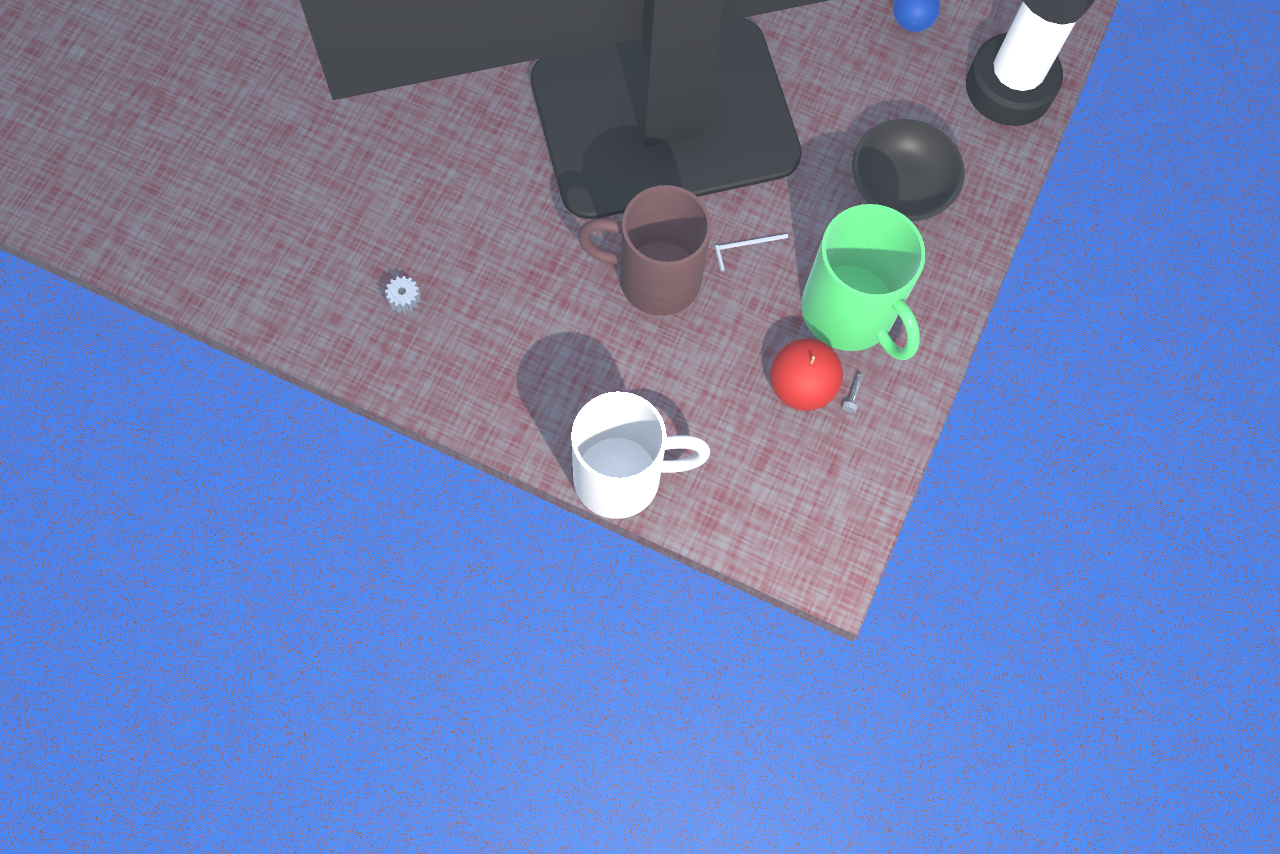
Query: How far away from the viewer does the bolt seen at (850, 403) sit? Give it in m. Digits only.
Result: 1.12
Query: How far away from the viewer does the bowl seen at (908, 168) sit? Give it in m. Digits only.
Result: 1.20
Query: How far away from the viewer does the mug seen at (622, 451) sit? Give it in m. Digits only.
Result: 1.11
Query: How far away from the viewer does the point at (759, 4) sit? Give it in m. Digits only.
Result: 1.08
Query: How far away from the viewer does the point at (347, 474) sit? Give it in m. Digits only.
Result: 1.89
Query: How far away from the viewer does the monitor seen at (592, 85) sit? Give it in m. Digits only.
Result: 1.21
Query: Judging from the image, how far is the monitor seen at (592, 85) from the bolt seen at (850, 403)? Give it in m. Digits only.
Result: 0.37
Query: How far off is the point at (65, 405) from whoever took this picture? Give it in m. Digits only.
Result: 1.90
